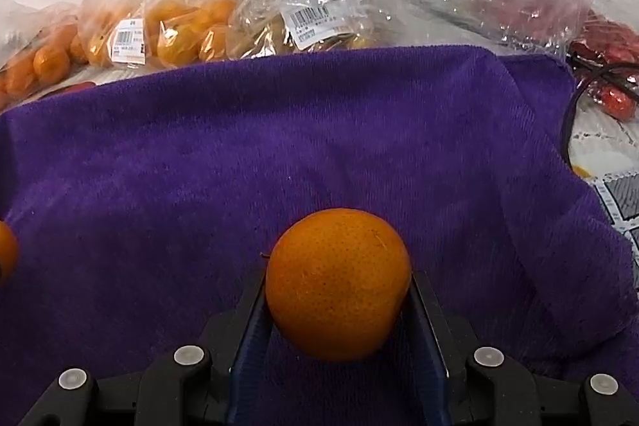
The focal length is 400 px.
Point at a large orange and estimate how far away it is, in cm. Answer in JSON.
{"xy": [340, 266], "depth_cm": 9.3}
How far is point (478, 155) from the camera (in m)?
0.171
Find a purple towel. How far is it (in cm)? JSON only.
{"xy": [144, 196], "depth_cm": 18.1}
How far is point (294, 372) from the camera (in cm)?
11.9
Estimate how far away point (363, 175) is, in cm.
17.5
